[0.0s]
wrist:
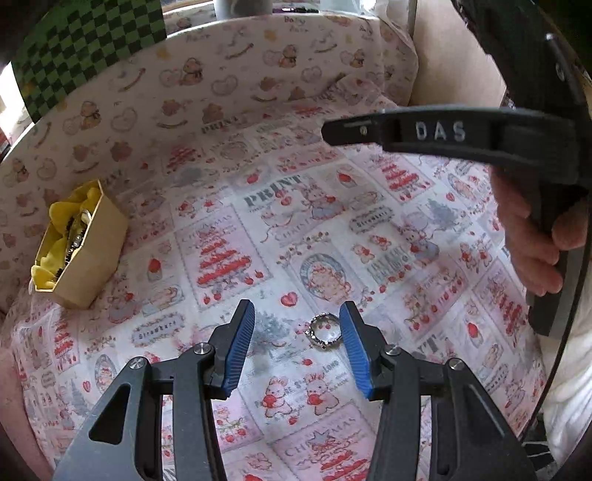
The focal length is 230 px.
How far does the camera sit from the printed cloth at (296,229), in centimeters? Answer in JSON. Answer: {"answer_cm": 16.6}
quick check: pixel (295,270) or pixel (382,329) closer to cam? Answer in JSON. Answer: {"answer": "pixel (382,329)"}
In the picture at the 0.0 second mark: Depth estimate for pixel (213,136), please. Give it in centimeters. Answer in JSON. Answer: {"answer_cm": 24.5}
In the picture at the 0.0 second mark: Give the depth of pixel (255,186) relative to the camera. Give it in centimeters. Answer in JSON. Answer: {"answer_cm": 19.2}
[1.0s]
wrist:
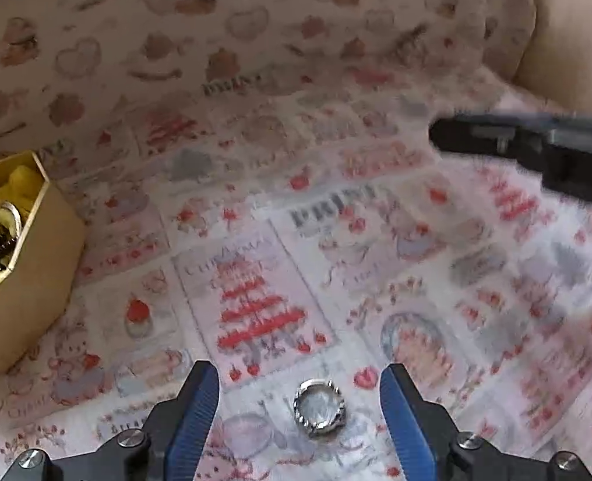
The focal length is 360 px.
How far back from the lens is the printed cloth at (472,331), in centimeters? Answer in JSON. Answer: {"answer_cm": 14.8}
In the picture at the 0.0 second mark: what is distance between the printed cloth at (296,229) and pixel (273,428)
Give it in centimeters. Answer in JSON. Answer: {"answer_cm": 13.4}
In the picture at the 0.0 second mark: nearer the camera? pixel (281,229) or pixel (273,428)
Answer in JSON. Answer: {"answer": "pixel (273,428)"}
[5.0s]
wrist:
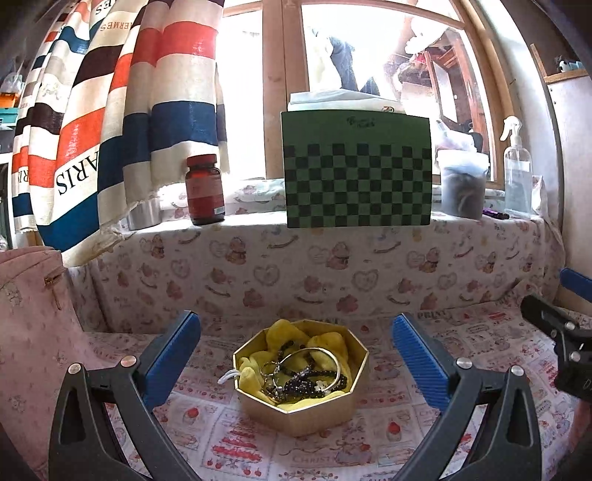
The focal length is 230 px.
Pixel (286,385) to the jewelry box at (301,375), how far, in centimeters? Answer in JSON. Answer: {"answer_cm": 1.7}
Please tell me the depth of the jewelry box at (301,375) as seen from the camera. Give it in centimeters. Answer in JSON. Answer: {"answer_cm": 18.7}
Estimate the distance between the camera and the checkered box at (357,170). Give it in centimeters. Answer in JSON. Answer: {"answer_cm": 23.0}
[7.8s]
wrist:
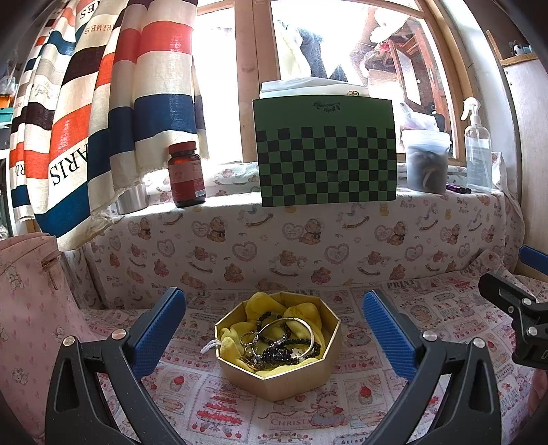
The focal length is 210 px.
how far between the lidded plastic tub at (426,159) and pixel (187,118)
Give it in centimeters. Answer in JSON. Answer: {"answer_cm": 39.4}
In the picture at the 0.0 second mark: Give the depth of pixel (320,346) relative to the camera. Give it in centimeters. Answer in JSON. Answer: {"answer_cm": 12.3}
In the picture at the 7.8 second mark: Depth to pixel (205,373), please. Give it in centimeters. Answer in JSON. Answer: {"answer_cm": 17.3}
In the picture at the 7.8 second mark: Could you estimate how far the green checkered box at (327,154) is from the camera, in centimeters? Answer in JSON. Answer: {"answer_cm": 22.7}
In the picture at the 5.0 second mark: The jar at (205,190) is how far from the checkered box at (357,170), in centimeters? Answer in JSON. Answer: {"answer_cm": 20.8}
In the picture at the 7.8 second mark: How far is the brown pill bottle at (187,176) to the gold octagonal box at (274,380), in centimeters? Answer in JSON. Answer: {"answer_cm": 29.1}
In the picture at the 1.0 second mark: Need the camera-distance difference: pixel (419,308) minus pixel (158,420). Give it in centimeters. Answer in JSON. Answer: {"answer_cm": 7.9}
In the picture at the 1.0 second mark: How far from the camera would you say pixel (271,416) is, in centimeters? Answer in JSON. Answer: {"answer_cm": 12.8}
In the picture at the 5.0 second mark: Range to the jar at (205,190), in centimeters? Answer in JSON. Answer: {"answer_cm": 30.0}
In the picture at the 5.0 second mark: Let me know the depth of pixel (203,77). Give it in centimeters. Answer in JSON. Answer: {"answer_cm": 23.5}
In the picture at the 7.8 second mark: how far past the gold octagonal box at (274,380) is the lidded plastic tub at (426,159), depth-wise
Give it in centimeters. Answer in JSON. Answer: {"answer_cm": 13.3}
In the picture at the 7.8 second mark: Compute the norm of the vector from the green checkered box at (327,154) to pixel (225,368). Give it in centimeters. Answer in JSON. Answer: {"answer_cm": 24.6}
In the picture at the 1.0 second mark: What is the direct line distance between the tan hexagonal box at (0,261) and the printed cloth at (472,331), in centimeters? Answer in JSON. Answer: {"answer_cm": 24.8}
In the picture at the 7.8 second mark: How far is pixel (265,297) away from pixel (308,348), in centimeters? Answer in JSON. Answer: {"answer_cm": 8.5}
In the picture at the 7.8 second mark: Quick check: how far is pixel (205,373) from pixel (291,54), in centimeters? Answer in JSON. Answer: {"answer_cm": 82.6}
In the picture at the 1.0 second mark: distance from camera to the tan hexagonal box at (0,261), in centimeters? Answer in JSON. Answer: {"answer_cm": 14.8}
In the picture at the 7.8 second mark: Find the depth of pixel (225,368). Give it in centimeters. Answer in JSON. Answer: {"answer_cm": 15.4}
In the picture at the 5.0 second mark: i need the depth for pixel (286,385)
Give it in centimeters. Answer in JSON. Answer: {"answer_cm": 17.7}
